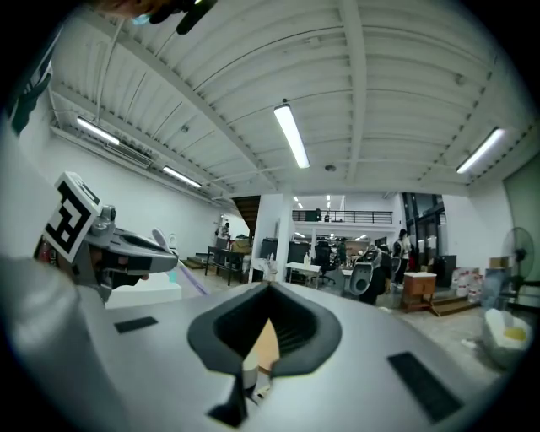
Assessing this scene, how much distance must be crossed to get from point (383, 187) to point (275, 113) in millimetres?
2841

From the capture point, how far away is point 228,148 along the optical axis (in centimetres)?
231.6

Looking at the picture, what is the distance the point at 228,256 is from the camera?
3256mm

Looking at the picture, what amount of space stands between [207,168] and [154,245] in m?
3.600

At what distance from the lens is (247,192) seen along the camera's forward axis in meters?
3.864

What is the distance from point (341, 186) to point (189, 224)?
518.9 cm

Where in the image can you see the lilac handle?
(194, 279)

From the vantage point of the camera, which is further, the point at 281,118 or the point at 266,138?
the point at 266,138

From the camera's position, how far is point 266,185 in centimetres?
362.1

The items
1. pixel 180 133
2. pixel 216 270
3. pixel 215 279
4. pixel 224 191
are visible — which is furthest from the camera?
pixel 224 191

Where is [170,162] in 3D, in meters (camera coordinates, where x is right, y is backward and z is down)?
(-2.769, -2.803, -1.505)

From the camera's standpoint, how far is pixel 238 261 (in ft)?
11.708

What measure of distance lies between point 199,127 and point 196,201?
3.490m

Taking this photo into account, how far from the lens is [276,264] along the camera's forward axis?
289.3cm

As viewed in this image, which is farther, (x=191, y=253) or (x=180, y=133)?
(x=191, y=253)

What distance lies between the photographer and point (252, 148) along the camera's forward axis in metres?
2.272

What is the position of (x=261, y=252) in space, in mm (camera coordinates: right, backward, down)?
(-249, -3468, 991)

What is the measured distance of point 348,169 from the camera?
238.1 cm
